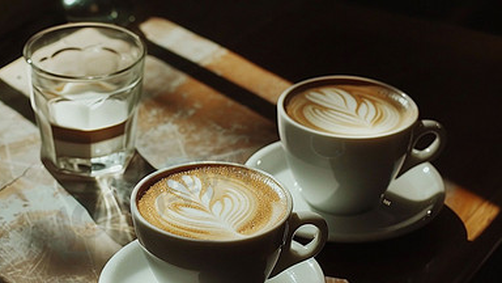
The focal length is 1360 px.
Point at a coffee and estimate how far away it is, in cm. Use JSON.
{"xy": [215, 202], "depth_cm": 81.9}
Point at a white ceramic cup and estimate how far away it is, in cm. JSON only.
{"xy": [222, 260], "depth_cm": 77.9}
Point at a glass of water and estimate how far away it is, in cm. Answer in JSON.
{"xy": [85, 96], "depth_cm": 99.5}
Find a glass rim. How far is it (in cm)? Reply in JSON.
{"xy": [83, 25], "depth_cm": 104.4}
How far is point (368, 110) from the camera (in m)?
0.928
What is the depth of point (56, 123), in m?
0.988
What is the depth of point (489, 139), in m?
1.039
